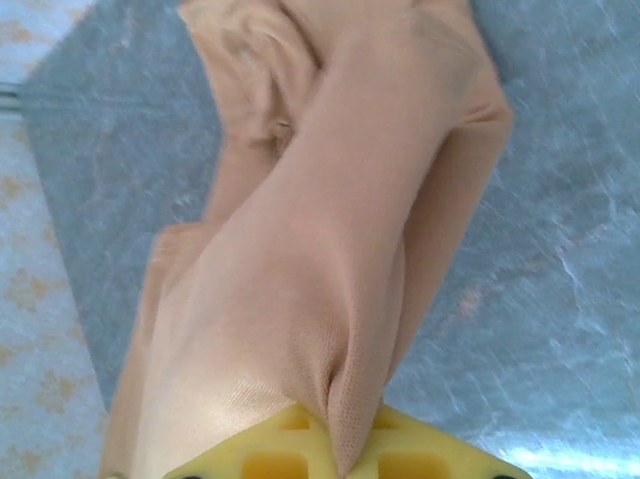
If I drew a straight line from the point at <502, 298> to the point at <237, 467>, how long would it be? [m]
Around 0.232 meters.
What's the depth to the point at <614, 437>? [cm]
Around 24.0 centimeters.
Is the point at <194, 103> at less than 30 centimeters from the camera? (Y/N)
N.
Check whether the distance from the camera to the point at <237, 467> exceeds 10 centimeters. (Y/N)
N.
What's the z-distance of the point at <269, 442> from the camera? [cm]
Around 7.3 centimeters.
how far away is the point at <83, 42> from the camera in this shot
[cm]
Around 50.5 centimeters.
